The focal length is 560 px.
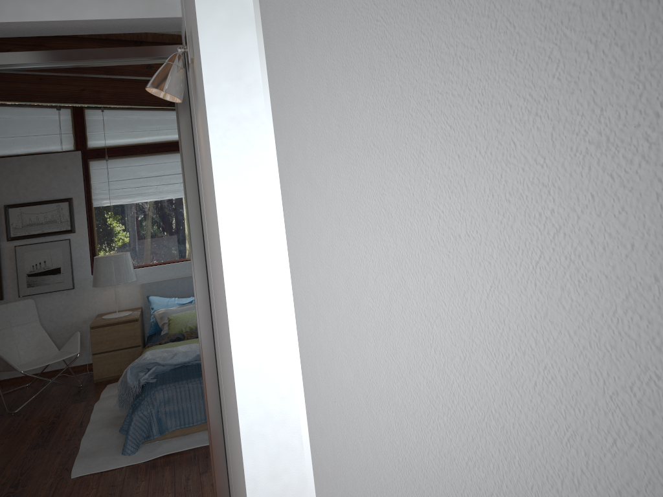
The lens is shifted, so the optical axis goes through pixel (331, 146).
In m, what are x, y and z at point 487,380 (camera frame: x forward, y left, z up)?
(0.22, -0.06, -0.09)

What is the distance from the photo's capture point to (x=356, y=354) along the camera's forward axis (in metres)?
0.39

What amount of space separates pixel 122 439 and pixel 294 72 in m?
3.92

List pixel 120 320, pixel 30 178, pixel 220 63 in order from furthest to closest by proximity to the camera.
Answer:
1. pixel 30 178
2. pixel 120 320
3. pixel 220 63

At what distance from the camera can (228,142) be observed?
1501 mm

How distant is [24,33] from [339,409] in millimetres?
2225

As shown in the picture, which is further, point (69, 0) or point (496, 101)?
point (69, 0)

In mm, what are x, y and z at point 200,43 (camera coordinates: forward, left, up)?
(1511, 351, 274)

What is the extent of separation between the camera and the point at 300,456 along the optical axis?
146cm

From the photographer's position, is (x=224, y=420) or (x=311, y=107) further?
(x=224, y=420)

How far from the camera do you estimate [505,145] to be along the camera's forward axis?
0.65 feet

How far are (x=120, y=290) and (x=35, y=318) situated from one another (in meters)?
0.81

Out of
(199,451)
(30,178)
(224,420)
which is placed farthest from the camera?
(30,178)

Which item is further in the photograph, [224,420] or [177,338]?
[177,338]

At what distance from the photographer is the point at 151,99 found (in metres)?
6.27

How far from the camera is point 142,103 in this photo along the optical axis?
6.25 m

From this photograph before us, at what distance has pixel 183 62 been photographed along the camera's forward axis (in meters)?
1.79

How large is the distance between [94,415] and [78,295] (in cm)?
179

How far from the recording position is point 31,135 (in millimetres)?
5839

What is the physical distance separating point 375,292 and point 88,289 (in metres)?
6.09

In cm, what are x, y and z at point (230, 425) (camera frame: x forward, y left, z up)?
(174, 31, -86)

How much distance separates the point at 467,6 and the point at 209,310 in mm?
2145

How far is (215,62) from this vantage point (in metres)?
1.52
